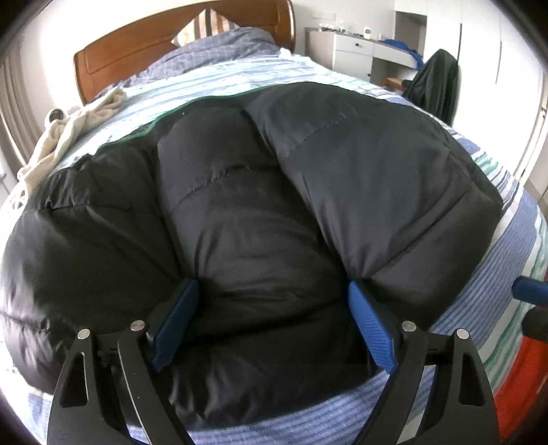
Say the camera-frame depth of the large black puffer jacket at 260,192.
Roughly 13.2 centimetres from the viewpoint.
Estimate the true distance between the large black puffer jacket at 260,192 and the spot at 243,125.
About 7.5 centimetres apart.
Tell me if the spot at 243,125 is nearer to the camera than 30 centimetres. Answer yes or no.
Yes.
